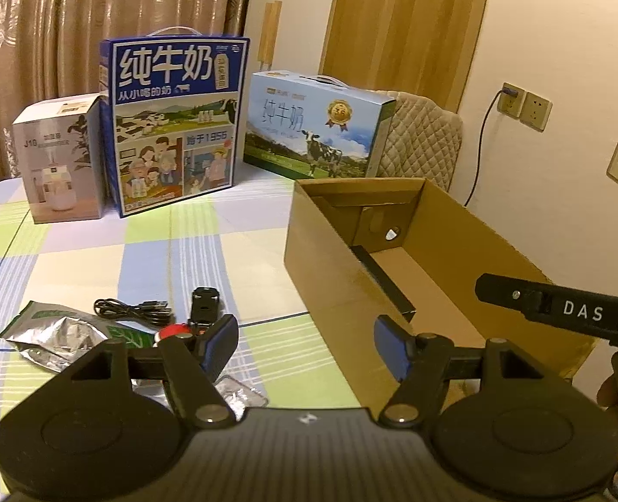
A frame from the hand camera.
Checking: how far is the spot at pixel (145, 227) from my camera right now?
Answer: 0.450 m.
Is distance camera to the spot at pixel (269, 400) smaller than 0.2 m? Reply YES or NO.
Answer: NO.
Is the spot at pixel (385, 285) nearer the camera than the spot at pixel (465, 70), or is it the reverse?
Answer: The spot at pixel (385, 285).
Does the spot at pixel (237, 479) lie beyond 0.03 m of the camera? Reply YES or NO.
Answer: YES.
How far off is the spot at pixel (293, 176) from whoever took this picture?
Answer: 0.644 m.
Can you tell how far the spot at pixel (196, 120) is from the camera?
Answer: 0.455 m.
